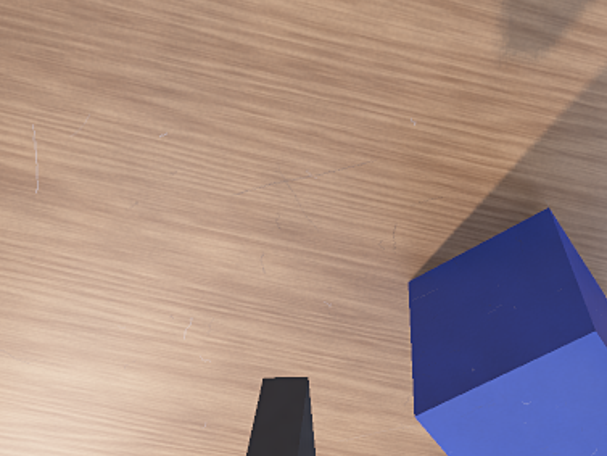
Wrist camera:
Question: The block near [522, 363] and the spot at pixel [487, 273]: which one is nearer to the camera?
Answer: the block near [522, 363]

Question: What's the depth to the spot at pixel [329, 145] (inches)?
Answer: Depth: 6.5 inches.

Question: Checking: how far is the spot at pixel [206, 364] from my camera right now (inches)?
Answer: Somewhere near 7.9 inches.

